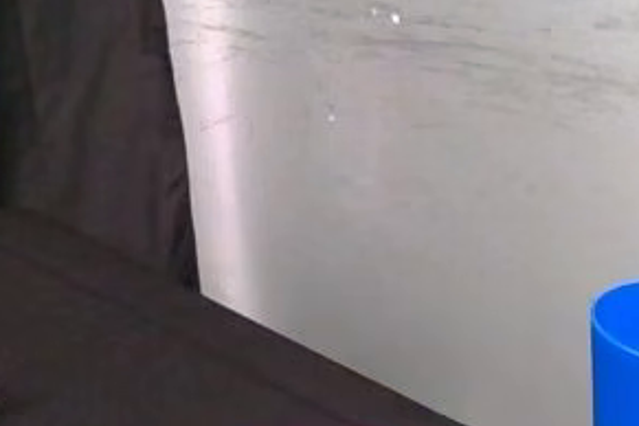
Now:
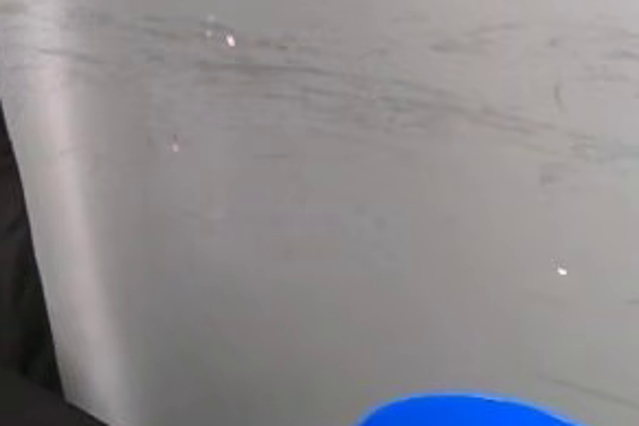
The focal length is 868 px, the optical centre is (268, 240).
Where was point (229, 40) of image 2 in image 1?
[394, 18]
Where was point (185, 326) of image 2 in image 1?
[326, 285]
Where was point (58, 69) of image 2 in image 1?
[221, 43]
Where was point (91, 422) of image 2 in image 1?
[283, 340]
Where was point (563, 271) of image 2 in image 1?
out of view
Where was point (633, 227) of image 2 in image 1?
out of view
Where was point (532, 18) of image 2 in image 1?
out of view
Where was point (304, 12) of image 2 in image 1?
out of view
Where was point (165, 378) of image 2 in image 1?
[302, 336]
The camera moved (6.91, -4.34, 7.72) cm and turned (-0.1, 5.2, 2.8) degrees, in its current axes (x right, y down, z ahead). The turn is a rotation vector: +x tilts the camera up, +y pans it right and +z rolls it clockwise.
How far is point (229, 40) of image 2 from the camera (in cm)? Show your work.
Match in image 1: (394, 18)
Lens distortion: small
With the camera's turn undone = (394, 18) rotated by (0.1, -5.2, -2.8) degrees = (304, 14)
Shift in x = 304 - 229 = 75 px
Pixels from centre = 304 - 268 = 36 px
Depth = (focal length · move right - pixels from centre · move ahead) / shift = (868 · 6.91 - 36 · 7.72) / 75 = (5997.88 - 277.92) / 75 = 5719.96 / 75 = 76.3 cm
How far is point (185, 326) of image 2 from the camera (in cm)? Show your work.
Match in image 1: (326, 285)
Lens distortion: small
With the camera's turn undone = (326, 285) rotated by (0.1, -5.2, -2.8) degrees = (249, 282)
Shift in x = 249 - 185 = 64 px
Pixels from centre = 249 - 268 = -19 px
Depth = (focal length · move right - pixels from centre · move ahead) / shift = (868 · 6.91 - (-19) · 7.72) / 64 = (5997.88 - (-146.68)) / 64 = 6144.56 / 64 = 96.0 cm
